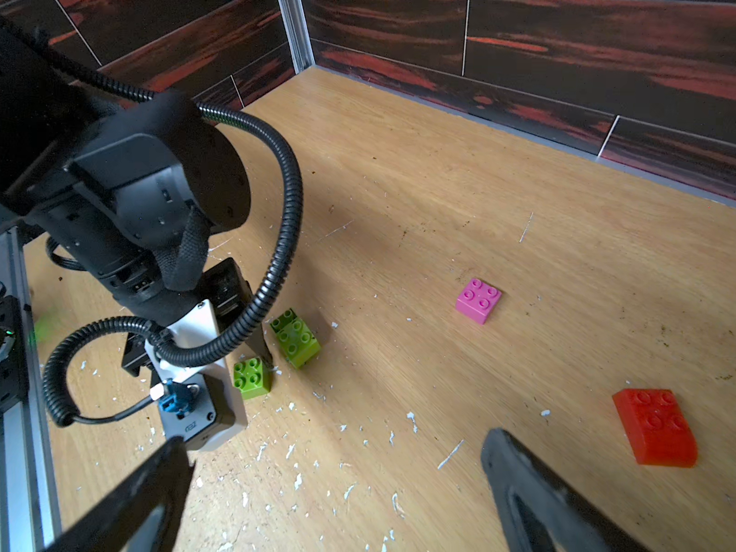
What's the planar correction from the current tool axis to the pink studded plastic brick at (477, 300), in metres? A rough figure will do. right by 0.15 m, down by 0.07 m
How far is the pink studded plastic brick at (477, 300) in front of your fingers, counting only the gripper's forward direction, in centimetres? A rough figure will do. 21 cm
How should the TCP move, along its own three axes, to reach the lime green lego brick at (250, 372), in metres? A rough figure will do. left by 0.08 m, down by 0.14 m, forward by 0.18 m
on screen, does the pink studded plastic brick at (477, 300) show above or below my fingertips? above
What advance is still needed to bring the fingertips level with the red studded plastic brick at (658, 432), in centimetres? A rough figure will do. 9 cm
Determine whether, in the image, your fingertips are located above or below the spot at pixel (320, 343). below
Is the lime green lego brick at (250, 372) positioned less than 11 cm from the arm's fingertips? nope
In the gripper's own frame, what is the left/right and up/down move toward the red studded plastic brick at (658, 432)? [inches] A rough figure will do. right by 9 in, down by 4 in
